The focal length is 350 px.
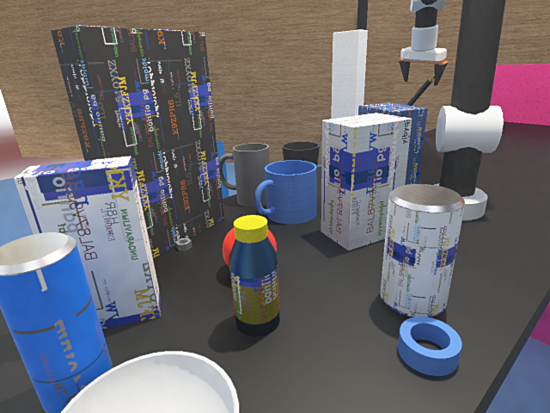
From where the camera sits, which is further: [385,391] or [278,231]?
[278,231]

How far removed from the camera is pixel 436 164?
0.82 m

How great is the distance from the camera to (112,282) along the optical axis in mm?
337

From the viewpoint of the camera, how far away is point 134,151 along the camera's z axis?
0.42 metres

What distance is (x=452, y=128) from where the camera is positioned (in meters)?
0.50

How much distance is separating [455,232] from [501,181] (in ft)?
1.61

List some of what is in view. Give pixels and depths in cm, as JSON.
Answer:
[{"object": "box", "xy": [361, 175], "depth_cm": 44.0}, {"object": "can", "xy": [420, 249], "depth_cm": 31.5}, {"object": "mug", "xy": [247, 171], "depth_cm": 60.8}]

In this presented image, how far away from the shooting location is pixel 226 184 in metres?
0.66

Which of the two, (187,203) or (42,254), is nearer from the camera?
(42,254)

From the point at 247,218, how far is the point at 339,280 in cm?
15.8

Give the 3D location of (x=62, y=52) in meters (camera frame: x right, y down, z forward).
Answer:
(-0.230, -0.166, 0.377)

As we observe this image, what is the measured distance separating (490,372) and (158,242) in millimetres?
398

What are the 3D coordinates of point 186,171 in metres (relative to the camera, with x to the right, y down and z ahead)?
(-0.127, -0.050, 0.497)

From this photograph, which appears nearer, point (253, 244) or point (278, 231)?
point (253, 244)

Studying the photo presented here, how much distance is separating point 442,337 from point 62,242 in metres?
0.32

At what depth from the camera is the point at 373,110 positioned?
0.56 metres

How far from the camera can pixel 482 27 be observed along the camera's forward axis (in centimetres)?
47.0

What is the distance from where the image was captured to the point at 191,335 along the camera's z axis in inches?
13.34
